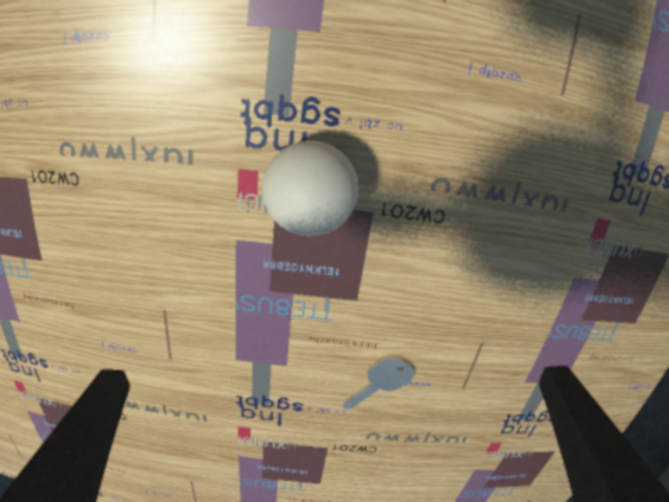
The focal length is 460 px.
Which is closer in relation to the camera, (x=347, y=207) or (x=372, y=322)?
(x=347, y=207)

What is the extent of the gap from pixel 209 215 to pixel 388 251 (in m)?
0.090

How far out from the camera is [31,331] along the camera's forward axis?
0.261m

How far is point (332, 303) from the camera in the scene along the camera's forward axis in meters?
0.244

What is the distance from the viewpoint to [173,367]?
27.1 centimetres

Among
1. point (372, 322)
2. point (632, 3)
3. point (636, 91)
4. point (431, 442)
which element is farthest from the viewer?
point (431, 442)

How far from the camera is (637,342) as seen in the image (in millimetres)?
261

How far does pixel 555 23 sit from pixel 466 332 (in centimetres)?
17.1

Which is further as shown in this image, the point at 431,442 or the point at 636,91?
the point at 431,442

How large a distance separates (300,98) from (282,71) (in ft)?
0.046

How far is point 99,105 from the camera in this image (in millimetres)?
190

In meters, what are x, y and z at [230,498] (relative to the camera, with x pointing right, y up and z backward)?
(-0.089, -0.215, -0.352)

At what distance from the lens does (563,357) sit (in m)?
0.266

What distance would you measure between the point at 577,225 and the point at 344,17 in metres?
0.156

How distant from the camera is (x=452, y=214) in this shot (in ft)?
0.712

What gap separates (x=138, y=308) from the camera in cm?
24.8

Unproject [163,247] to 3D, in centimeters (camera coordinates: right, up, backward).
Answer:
(-8.9, 0.2, -22.8)
